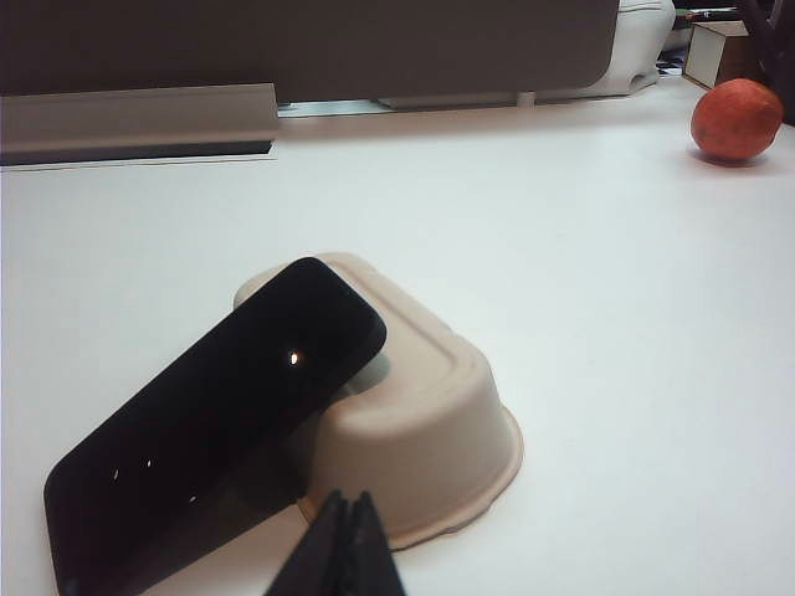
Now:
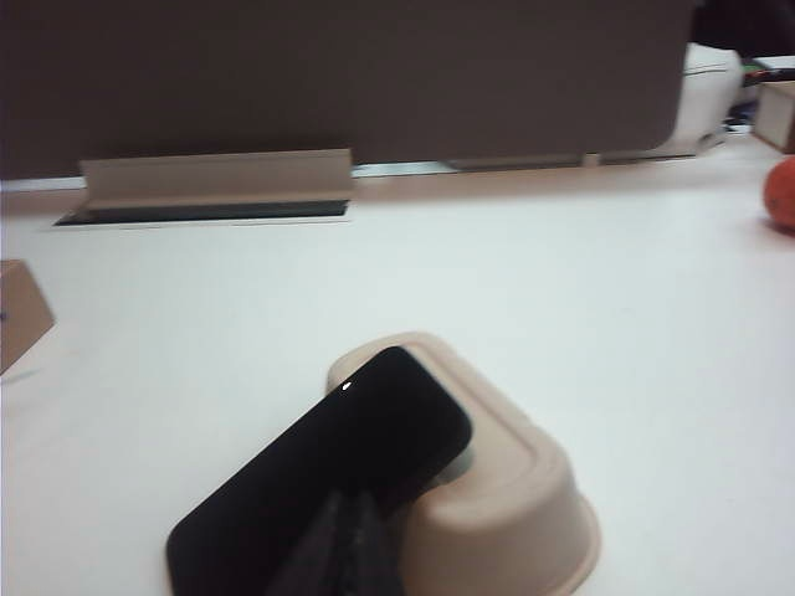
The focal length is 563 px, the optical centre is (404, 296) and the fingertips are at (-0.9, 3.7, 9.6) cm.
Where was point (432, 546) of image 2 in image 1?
[341, 458]
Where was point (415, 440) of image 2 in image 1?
[324, 347]
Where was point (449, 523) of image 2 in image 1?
[358, 431]
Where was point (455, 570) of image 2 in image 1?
[366, 482]
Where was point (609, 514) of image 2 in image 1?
[531, 424]
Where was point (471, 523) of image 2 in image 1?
[382, 429]
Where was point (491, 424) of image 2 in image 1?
[410, 334]
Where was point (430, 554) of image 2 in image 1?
[338, 466]
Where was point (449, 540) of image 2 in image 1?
[358, 450]
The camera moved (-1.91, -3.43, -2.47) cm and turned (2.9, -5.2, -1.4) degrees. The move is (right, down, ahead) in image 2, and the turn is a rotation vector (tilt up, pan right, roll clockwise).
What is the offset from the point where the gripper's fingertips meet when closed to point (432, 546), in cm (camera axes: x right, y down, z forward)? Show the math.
In image 1: (341, 458)
Lens distortion: small
With the camera's turn undone = (341, 458) rotated by (-2.9, 5.2, 1.4) degrees = (387, 487)
Shift in y = 487 − 546 = -59 px
Pixels from centre = 487 − 296 = 191 px
Depth = (focal length × move down − pixels from centre × move ahead) / shift = (563 × (-3.43) − 191 × (-2.47)) / (-59) = (-1931.09 − (-471.77)) / (-59) = -1459.32 / (-59) = 24.7 cm
Right of the camera = (x − centre x) × depth / focal length = (432 − 404) × 24.7 / 563 = 1.2 cm
Down from the camera = (y − centre y) × depth / focal length = (546 − 296) × 24.7 / 563 = 11.0 cm
From the fingertips = (right, down, depth) − fingertips = (1.2, 11.0, 24.7) − (-0.9, 3.7, 9.6) = (2.1, 7.3, 15.1) cm
If I closed now, would that point be between the fingertips? no
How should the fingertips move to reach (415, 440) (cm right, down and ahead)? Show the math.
In image 1: (324, 347)
Lens distortion: small
With the camera's turn undone = (324, 347) rotated by (-2.9, 5.2, 1.4) degrees = (374, 374)
Shift in y = 374 − 440 = -66 px
Pixels from centre = 374 − 296 = 78 px
Depth = (focal length × move down − pixels from centre × move ahead) / shift = (563 × (-3.43) − 78 × (-2.47)) / (-66) = (-1931.09 − (-192.66)) / (-66) = -1738.43 / (-66) = 26.3 cm
Right of the camera = (x − centre x) × depth / focal length = (415 − 404) × 26.3 / 563 = 0.5 cm
Down from the camera = (y − centre y) × depth / focal length = (440 − 296) × 26.3 / 563 = 6.7 cm
From the fingertips = (right, down, depth) − fingertips = (0.5, 6.7, 26.3) − (-0.9, 3.7, 9.6) = (1.4, 3.0, 16.7) cm
If I closed now, would that point be between the fingertips? no
